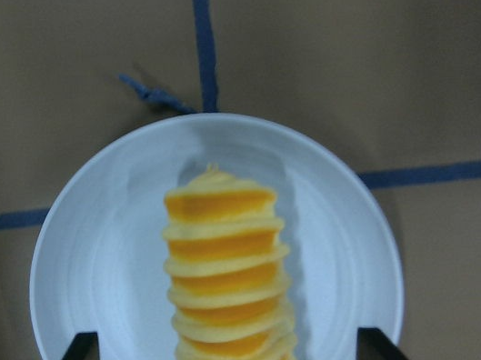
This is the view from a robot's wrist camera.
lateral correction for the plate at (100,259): Left 6.7 cm
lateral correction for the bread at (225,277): Right 0.3 cm
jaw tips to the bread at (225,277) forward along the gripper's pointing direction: 4.2 cm
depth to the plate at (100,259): 25.1 cm
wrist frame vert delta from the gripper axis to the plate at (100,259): Up 0.4 cm
